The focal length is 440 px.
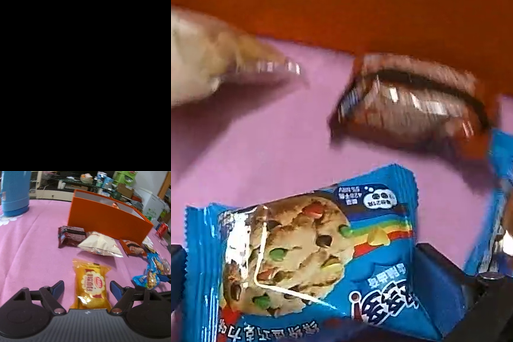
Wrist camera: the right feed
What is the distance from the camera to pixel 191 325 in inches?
4.45

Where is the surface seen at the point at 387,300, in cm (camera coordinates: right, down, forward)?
(1.3, 3.4, 11.5)

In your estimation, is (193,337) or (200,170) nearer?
(193,337)

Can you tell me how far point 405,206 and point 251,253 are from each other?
4.8 centimetres

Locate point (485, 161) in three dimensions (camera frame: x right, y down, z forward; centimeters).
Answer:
(7.1, -0.4, 21.0)

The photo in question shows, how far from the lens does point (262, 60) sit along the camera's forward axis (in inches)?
9.03

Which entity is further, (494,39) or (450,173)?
(494,39)

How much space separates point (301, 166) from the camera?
7.98 inches

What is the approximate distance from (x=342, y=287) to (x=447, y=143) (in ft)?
0.345

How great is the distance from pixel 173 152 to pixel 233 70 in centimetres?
5.1

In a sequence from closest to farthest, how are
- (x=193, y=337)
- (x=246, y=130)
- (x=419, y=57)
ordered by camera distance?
(x=193, y=337), (x=246, y=130), (x=419, y=57)

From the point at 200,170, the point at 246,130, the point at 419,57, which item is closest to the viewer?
the point at 200,170

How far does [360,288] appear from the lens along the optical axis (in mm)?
115

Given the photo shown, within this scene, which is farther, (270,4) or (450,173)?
(270,4)

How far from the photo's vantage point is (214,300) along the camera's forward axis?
11.3 centimetres

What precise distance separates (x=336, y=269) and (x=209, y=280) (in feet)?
0.116

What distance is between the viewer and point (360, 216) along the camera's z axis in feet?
0.418

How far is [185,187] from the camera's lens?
19.0 centimetres

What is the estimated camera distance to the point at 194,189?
190 millimetres

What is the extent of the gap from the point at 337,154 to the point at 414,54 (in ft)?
0.281

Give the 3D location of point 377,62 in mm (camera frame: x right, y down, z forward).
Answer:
(19, -56, 225)

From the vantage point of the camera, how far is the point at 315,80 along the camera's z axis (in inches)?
9.76

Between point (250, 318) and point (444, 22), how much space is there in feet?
0.613
